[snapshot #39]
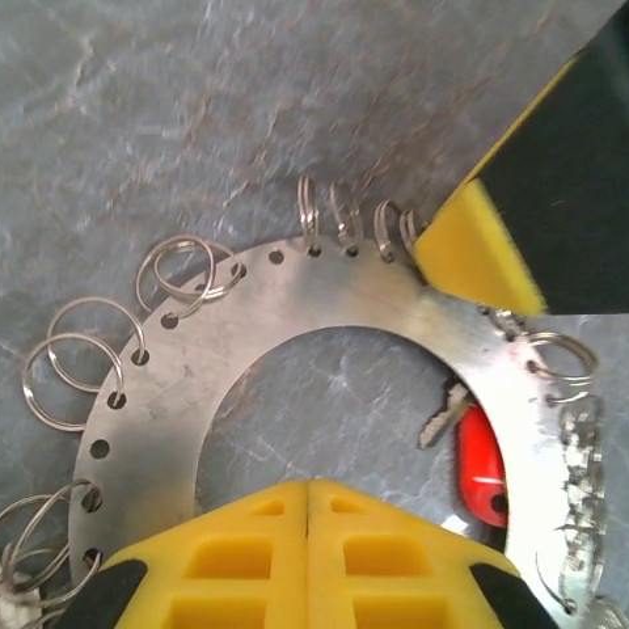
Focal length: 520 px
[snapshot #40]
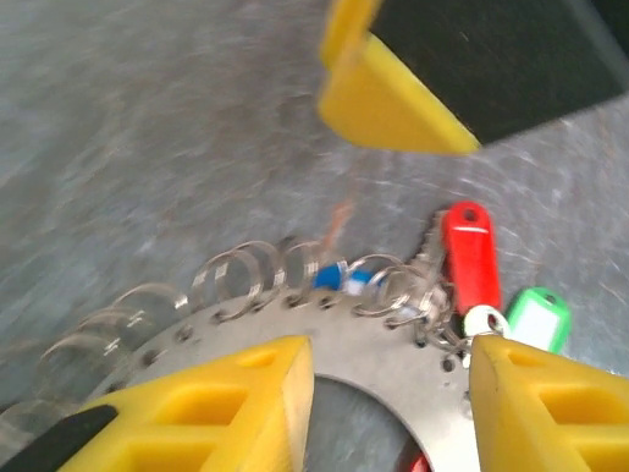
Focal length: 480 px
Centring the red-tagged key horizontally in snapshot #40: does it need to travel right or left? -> left
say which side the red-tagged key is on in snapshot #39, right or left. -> right
